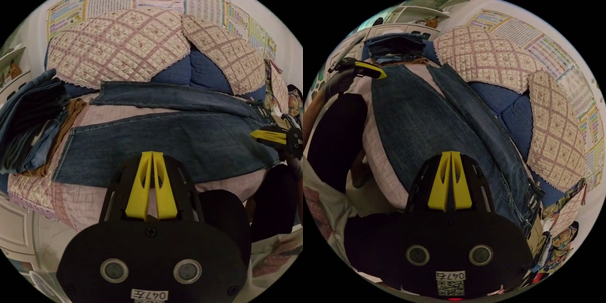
If I'm looking through this camera, how far away is the blue jeans near [166, 142]? -> Approximately 446 millimetres.
At what distance from the camera does pixel [70, 124] appear? -> Approximately 529 millimetres.
Can you tell how far the sofa seat near [93, 197] is from the camera? -> Approximately 301 millimetres.
Is pixel [89, 220] more in the foreground than pixel [224, 94]? Yes or no? -> Yes.
Roughly how far is the sofa seat near [93, 197] from pixel [73, 114] in the actual scene? -> Approximately 628 millimetres.
What's the range from the camera to pixel [73, 114]? -> Approximately 589 millimetres.
